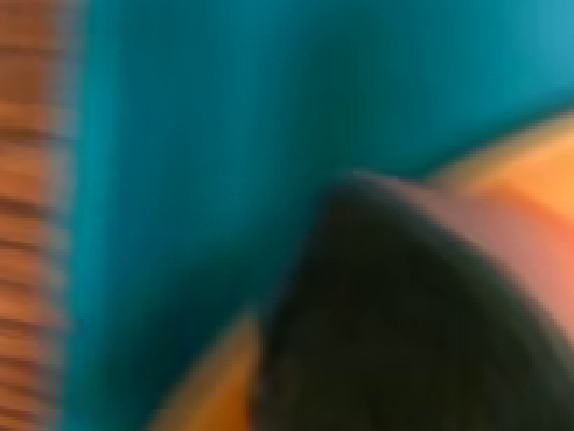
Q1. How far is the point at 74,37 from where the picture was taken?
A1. 11.9 cm

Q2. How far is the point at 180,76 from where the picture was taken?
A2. 11.7 cm

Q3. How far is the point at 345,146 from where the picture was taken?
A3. 11.6 cm

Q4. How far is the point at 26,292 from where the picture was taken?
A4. 12.7 cm

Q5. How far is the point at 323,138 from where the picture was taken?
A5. 11.6 cm

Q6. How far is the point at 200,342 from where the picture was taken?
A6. 12.4 cm

